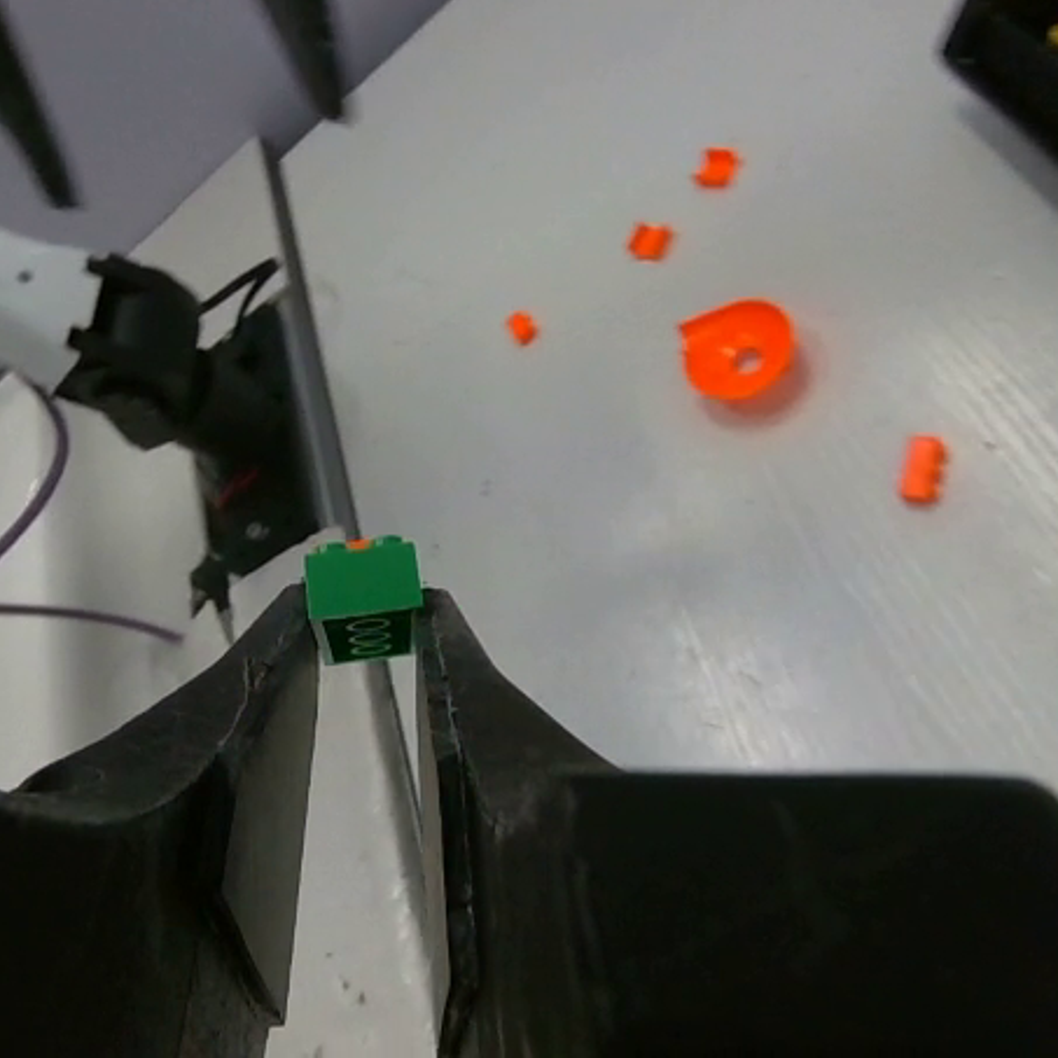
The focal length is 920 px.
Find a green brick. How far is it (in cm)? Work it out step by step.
Pixel: (365, 592)
Endpoints: (310, 607), (421, 592)
Apparent span = sqrt((421 - 310)^2 + (607 - 592)^2) = 112 px
Physical span: about 1.6 cm
Distance = focal length * physical span / apparent span = 920 * 1.6 / 112 = 13.1 cm
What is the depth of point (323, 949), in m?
0.086
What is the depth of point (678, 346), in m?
0.432
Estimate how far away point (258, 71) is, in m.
0.726
